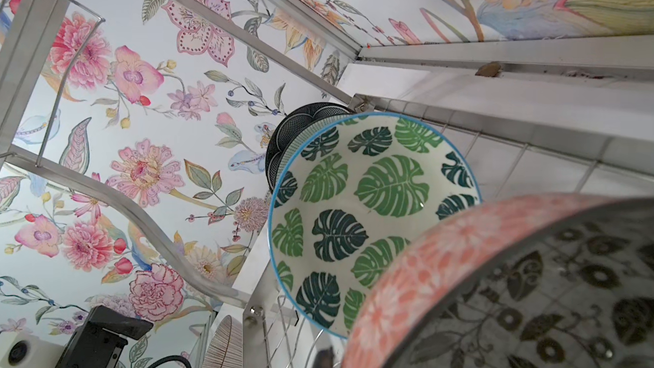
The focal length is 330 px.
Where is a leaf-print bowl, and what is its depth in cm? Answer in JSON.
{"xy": [366, 216], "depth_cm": 22.9}
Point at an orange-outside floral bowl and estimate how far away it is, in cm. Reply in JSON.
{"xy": [570, 334], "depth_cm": 11.7}
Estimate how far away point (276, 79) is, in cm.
76.4
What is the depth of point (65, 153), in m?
0.706
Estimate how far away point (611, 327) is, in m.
0.109
